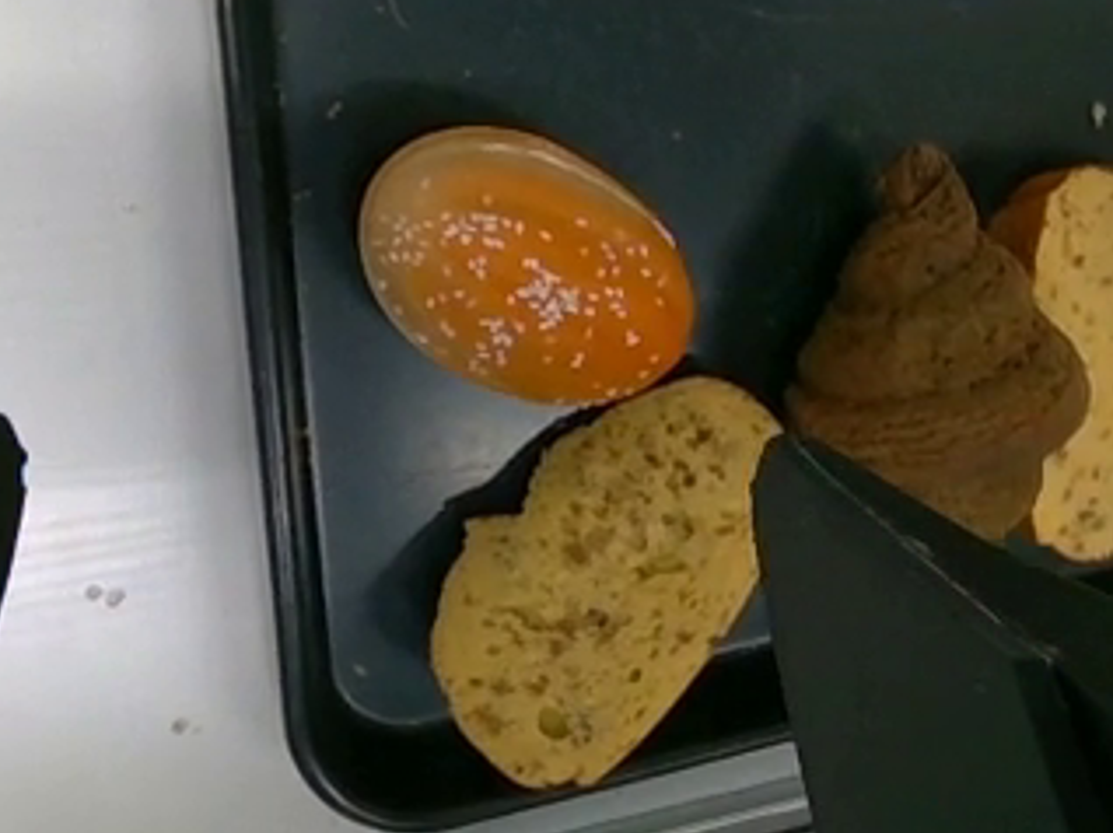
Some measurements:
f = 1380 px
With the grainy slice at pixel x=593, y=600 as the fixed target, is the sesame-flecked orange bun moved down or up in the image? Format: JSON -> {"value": "down"}
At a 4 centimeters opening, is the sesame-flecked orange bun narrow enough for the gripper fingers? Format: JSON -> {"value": false}
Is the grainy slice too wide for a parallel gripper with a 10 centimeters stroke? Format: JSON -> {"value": false}
